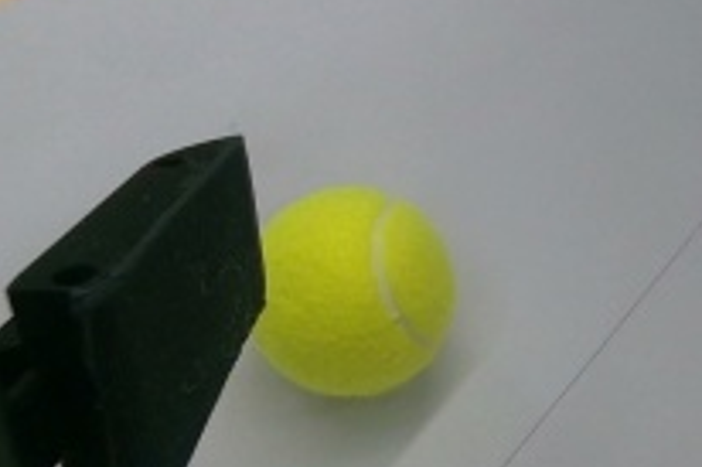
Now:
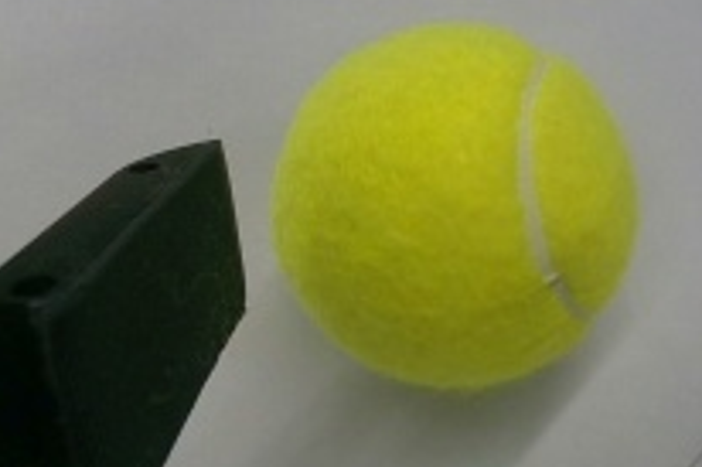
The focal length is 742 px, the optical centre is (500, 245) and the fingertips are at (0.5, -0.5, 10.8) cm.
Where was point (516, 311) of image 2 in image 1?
[378, 336]
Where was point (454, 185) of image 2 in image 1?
[338, 268]
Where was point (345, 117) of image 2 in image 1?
[282, 239]
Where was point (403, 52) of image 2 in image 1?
[312, 204]
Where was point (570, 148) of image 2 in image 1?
[403, 247]
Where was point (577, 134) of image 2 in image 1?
[408, 240]
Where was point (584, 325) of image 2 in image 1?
[426, 350]
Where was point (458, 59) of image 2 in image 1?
[341, 205]
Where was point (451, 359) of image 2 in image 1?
[345, 367]
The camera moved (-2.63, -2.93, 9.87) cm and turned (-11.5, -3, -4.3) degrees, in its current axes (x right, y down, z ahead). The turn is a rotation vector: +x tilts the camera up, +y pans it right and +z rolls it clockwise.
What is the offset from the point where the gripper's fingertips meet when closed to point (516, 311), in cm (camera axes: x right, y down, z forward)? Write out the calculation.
In image 1: (378, 336)
Lens distortion: small
Corrected for the turn = (378, 336) rotated by (11.5, 3, 4.3) degrees = (417, 179)
Disparity in y = 179 - 311 = -132 px
Pixels from centre = 179 - 245 = -66 px
Depth = (focal length * move down - pixels from centre * move ahead) / disparity = (742 * (-2.93) - (-66) * 9.87) / (-132) = (-2174.06 - (-651.42)) / (-132) = -1522.64 / (-132) = 11.5 cm
Right of the camera = (x - centre x) * depth / focal length = (516 - 500) * 11.5 / 742 = 0.2 cm
Down from the camera = (y - centre y) * depth / focal length = (311 - 245) * 11.5 / 742 = 1.0 cm
Offset = (right, down, depth) - fingertips = (0.2, 1.0, 11.5) - (0.5, -0.5, 10.8) = (-0.3, 1.5, 0.7) cm
Between the fingers? maybe
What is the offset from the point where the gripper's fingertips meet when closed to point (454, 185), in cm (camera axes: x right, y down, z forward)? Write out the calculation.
In image 1: (338, 268)
Lens distortion: small
Corrected for the turn = (338, 268) rotated by (11.5, 3, 4.3) degrees = (381, 108)
Disparity in y = 108 - 185 = -77 px
Pixels from centre = 108 - 245 = -137 px
Depth = (focal length * move down - pixels from centre * move ahead) / disparity = (742 * (-2.93) - (-137) * 9.87) / (-77) = (-2174.06 - (-1352.19)) / (-77) = -821.87 / (-77) = 10.7 cm
Right of the camera = (x - centre x) * depth / focal length = (454 - 500) * 10.7 / 742 = -0.7 cm
Down from the camera = (y - centre y) * depth / focal length = (185 - 245) * 10.7 / 742 = -0.9 cm
Offset = (right, down, depth) - fingertips = (-0.7, -0.9, 10.7) - (0.5, -0.5, 10.8) = (-1.2, -0.4, -0.1) cm
Between the fingers? yes
